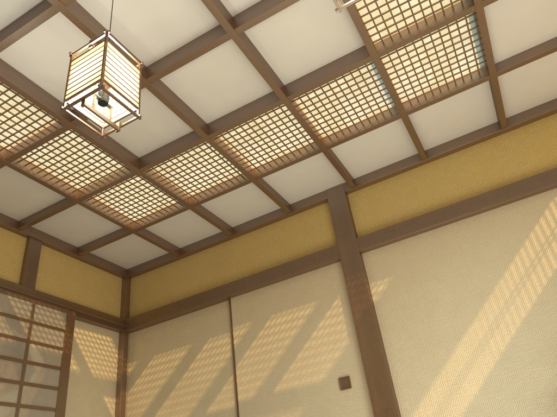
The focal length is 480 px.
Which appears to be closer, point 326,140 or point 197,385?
point 326,140

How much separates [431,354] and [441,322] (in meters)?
0.27

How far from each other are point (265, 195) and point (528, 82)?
8.26 feet

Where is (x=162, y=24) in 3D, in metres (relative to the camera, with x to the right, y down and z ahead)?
(-0.75, -1.19, 3.11)

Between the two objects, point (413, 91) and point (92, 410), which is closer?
point (413, 91)

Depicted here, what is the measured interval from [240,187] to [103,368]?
2418 millimetres

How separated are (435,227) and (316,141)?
50.6 inches

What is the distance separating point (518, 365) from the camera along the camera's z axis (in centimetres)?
350

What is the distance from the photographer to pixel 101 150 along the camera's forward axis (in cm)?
398

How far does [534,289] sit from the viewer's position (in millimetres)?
3656

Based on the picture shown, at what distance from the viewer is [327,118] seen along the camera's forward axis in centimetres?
400

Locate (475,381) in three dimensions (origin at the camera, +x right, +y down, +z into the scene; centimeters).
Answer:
(146, 129, 359)

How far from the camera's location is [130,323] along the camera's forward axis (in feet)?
17.8

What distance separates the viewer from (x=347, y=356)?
4140 mm

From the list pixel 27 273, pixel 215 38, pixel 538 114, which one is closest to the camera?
pixel 215 38

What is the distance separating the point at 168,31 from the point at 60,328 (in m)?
3.07

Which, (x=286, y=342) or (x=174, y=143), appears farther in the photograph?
(x=286, y=342)

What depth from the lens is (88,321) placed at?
5.04 m

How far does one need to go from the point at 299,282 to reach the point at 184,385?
1.57m

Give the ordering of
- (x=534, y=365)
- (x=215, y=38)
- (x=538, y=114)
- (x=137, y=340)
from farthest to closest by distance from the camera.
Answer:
(x=137, y=340)
(x=538, y=114)
(x=534, y=365)
(x=215, y=38)

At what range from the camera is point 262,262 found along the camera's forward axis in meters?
4.98

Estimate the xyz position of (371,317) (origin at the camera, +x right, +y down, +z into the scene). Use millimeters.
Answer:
(792, 930, 4095)

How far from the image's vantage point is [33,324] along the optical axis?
4.40 metres
